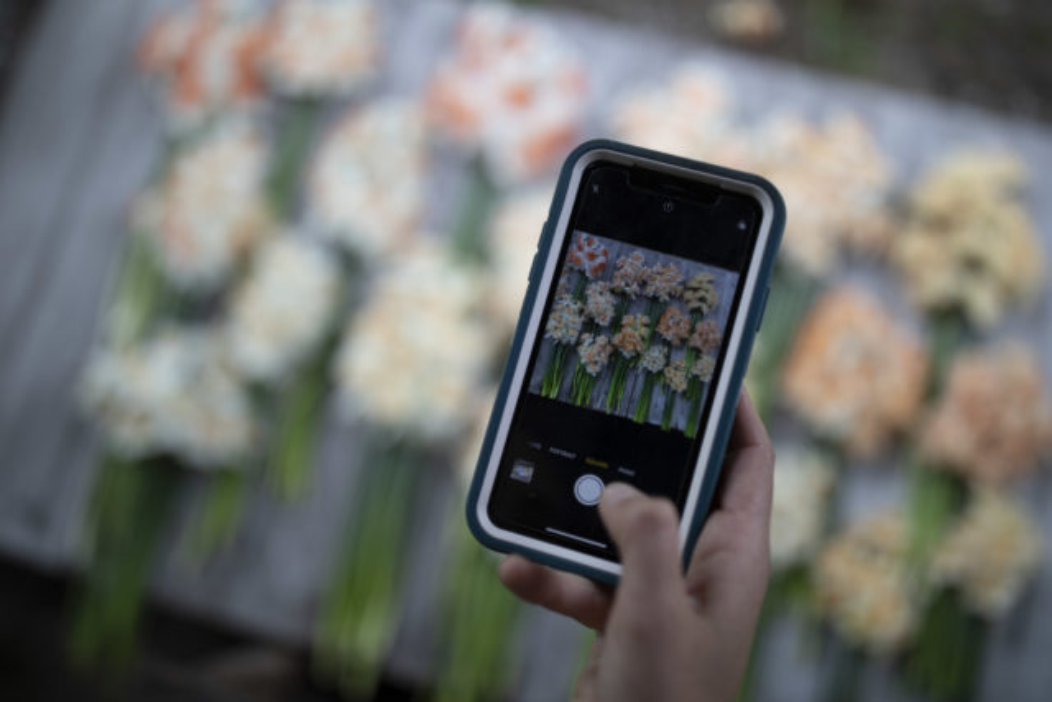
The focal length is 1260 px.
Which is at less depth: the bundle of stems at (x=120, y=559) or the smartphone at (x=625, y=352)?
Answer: The nearer one is the smartphone.
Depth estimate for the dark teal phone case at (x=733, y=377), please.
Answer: 0.479 metres or so.
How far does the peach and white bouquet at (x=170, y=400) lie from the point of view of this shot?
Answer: Approximately 0.873 metres.
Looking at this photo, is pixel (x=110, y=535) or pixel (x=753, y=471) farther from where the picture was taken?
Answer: It would be pixel (x=110, y=535).
